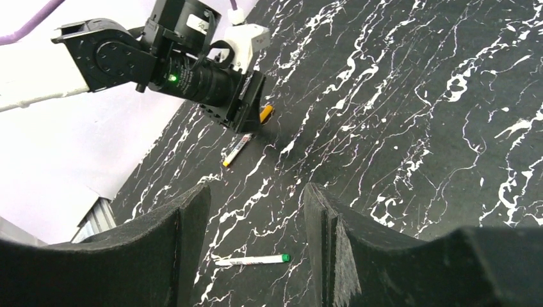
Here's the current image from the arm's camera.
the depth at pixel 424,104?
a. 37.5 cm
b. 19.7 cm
a
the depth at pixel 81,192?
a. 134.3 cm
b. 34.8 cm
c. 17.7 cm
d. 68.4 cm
d
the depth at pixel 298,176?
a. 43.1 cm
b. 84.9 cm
a
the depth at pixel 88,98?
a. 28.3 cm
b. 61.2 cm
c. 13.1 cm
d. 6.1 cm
b
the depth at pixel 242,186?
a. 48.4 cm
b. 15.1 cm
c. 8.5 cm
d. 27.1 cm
a
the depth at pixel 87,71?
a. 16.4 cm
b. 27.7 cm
b
